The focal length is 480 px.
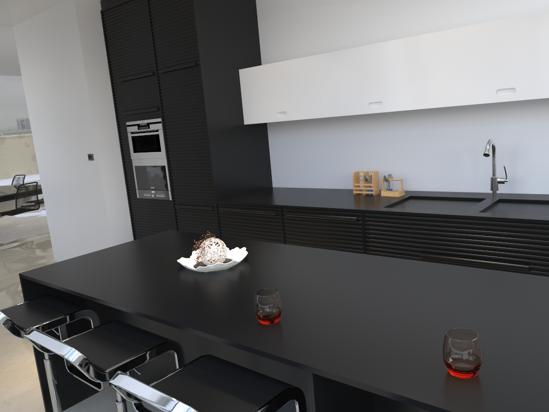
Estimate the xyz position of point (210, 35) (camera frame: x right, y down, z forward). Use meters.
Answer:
(-0.56, -1.51, 4.21)

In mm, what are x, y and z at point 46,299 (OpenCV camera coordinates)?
(-1168, 476, 2435)

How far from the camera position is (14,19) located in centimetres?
531

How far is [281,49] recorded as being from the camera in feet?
14.9

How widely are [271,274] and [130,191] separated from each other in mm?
3471

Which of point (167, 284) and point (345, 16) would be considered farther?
point (345, 16)

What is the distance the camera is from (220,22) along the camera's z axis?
4284 millimetres

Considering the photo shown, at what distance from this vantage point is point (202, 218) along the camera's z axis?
453 cm

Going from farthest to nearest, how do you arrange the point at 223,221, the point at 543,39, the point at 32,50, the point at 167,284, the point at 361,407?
1. the point at 32,50
2. the point at 223,221
3. the point at 543,39
4. the point at 167,284
5. the point at 361,407

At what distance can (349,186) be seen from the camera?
437 cm

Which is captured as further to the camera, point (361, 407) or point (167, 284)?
point (167, 284)

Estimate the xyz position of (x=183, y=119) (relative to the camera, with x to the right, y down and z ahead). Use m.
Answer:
(-0.84, -0.80, 4.42)

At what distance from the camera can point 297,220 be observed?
12.5 ft

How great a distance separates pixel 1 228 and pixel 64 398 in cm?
737

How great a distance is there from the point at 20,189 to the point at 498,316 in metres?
8.34

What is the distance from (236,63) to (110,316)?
2.73m

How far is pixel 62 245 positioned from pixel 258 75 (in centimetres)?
340

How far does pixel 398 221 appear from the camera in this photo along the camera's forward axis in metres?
3.23

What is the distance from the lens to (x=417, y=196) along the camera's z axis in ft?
12.2

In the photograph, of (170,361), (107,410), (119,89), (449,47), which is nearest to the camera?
(170,361)

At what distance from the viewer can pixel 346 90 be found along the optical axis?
12.5ft

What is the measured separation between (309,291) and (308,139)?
112 inches

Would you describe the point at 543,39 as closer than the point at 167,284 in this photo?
No
